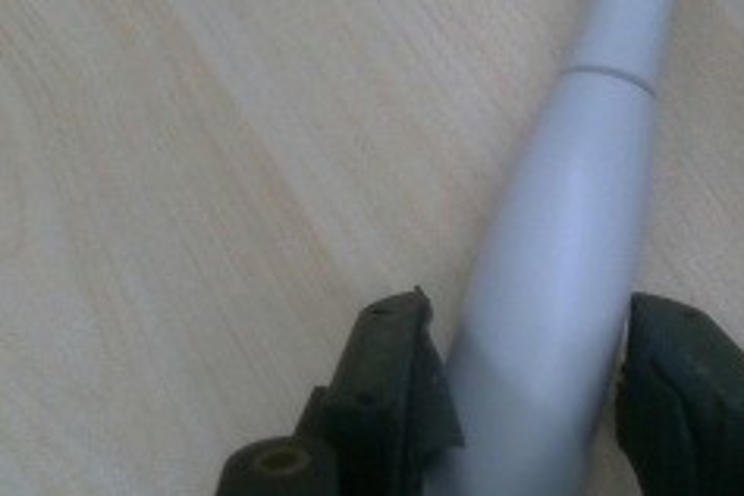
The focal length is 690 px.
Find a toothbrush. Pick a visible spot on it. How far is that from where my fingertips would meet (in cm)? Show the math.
Where the fingertips would meet: at (517, 340), depth ≈ 11.2 cm
Toothbrush: at (532, 359), depth ≈ 8.6 cm
Ahead = object depth - fingertip depth = 8.6 - 11.2 = -2.6 cm
Right of the fingertips ≈ 0.0 cm
Down from the fingertips ≈ 0.1 cm
Straight-line distance = √(ahead² + right² + down²) = √((-2.6)² + 0.0² + 0.1²) = 2.6 cm
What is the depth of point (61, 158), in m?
0.125
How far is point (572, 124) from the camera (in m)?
0.090
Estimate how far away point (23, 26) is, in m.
0.127
